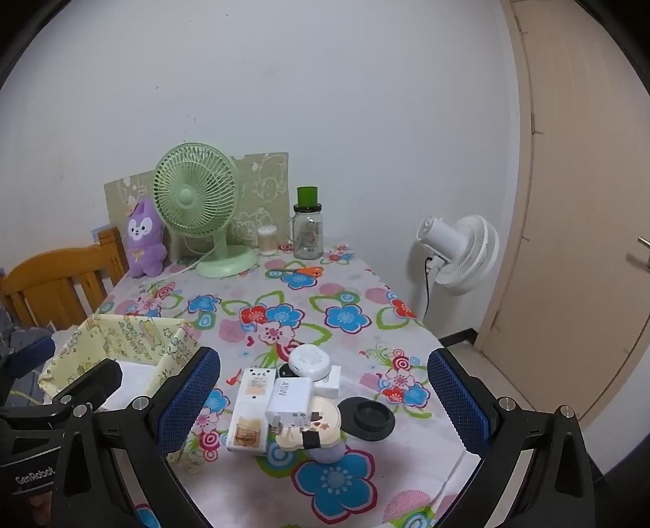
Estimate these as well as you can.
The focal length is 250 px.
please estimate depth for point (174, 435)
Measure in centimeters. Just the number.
6.1
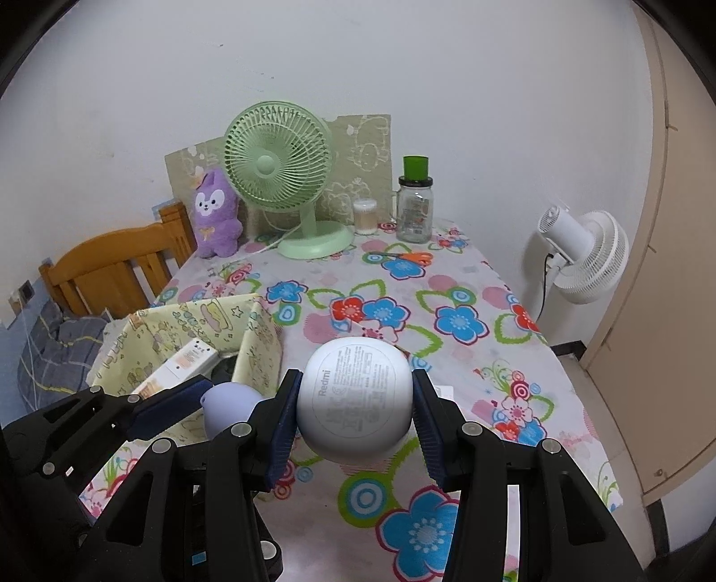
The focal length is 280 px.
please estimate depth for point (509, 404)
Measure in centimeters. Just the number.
26.1
